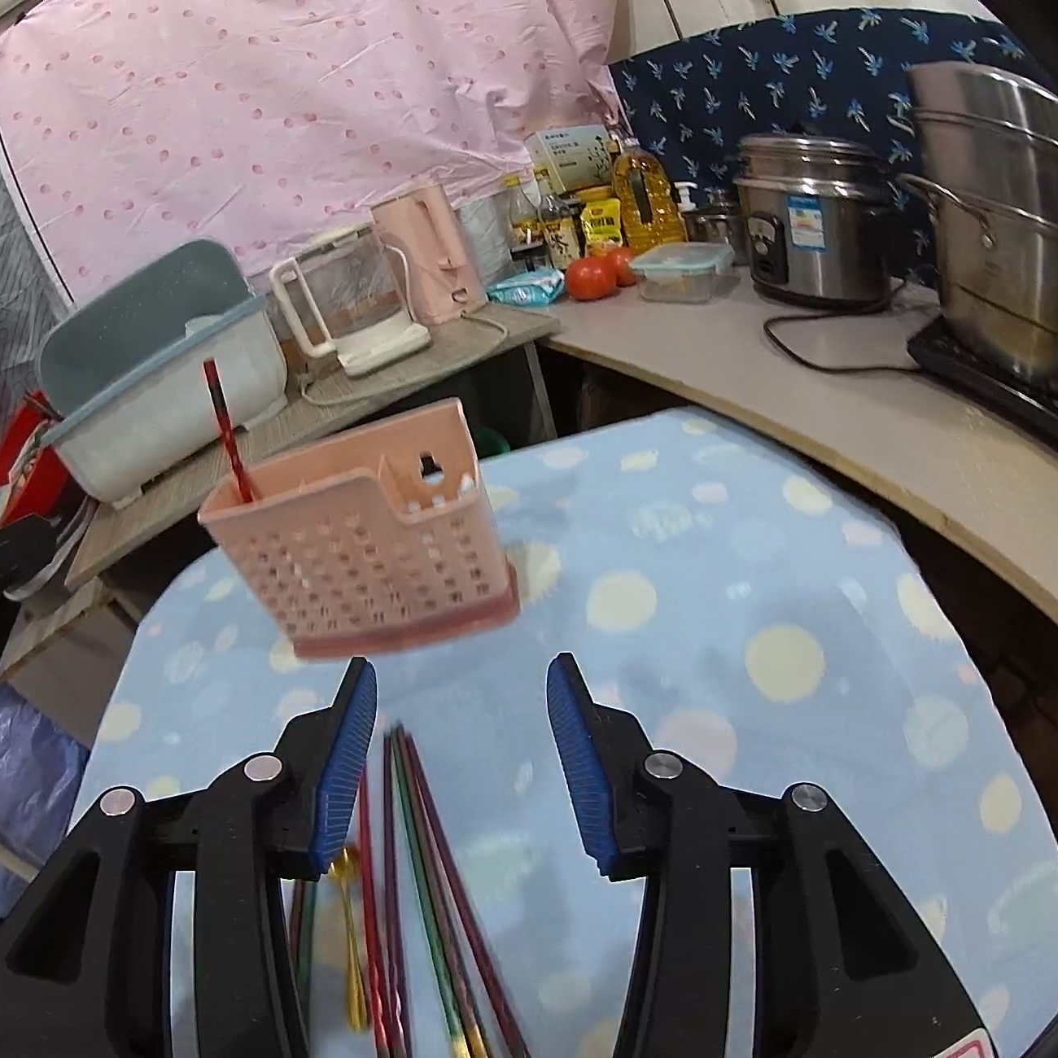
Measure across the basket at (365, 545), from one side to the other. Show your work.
Real size ≈ 15.6 cm
Edge pixels: (323, 441), (388, 650)
Apparent size = √((388 - 323)² + (650 - 441)²) = 219 px
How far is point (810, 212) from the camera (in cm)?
42.5
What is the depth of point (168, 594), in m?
0.534
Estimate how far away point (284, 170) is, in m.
0.688
